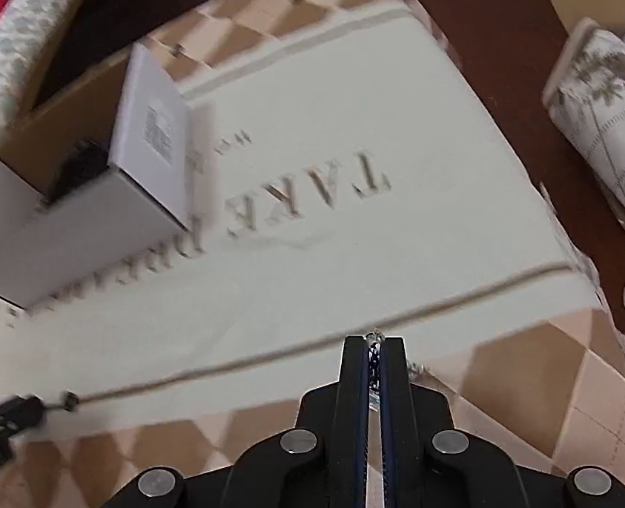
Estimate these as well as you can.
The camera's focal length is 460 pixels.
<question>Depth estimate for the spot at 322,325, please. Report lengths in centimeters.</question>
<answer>22.3</answer>
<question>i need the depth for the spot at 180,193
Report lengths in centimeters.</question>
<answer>28.4</answer>
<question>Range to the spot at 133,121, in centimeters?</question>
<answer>24.8</answer>
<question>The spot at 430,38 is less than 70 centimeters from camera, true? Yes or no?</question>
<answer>yes</answer>
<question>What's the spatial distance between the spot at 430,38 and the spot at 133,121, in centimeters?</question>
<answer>20.6</answer>
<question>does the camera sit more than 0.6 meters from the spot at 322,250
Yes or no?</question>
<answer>no</answer>
